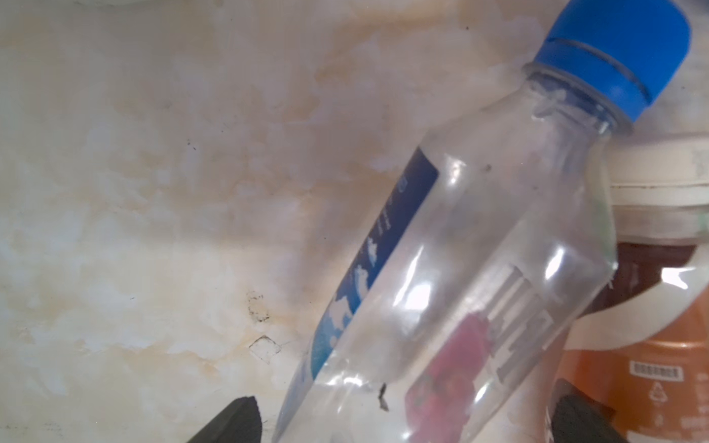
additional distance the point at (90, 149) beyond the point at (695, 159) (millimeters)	73
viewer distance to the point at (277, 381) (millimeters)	167
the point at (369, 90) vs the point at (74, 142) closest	point at (369, 90)
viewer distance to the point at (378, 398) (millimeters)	86
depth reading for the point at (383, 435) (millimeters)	88
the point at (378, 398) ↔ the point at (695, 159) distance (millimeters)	102
